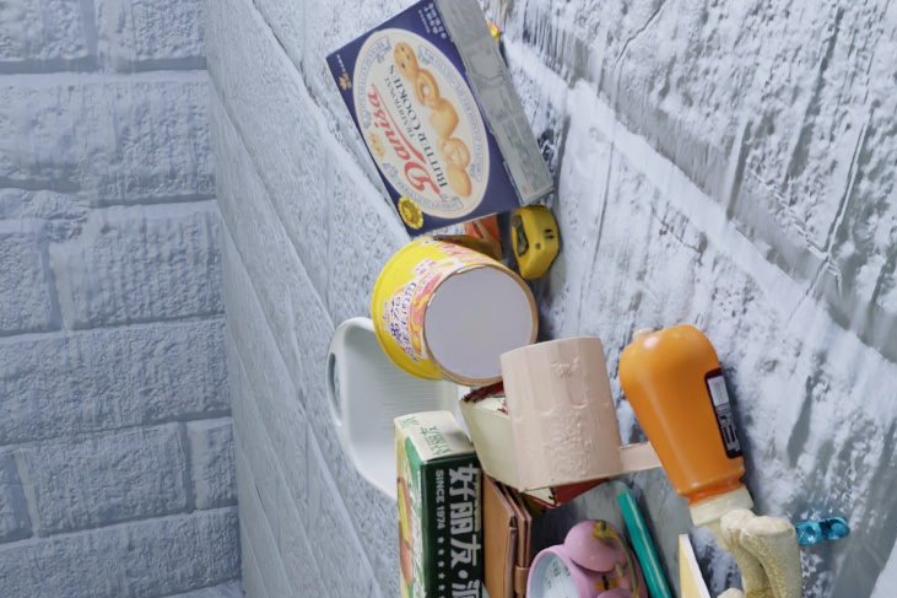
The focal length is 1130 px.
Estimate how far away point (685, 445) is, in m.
0.707
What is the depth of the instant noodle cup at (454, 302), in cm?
101.2
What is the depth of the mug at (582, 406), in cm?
83.3
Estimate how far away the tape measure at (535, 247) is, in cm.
97.2
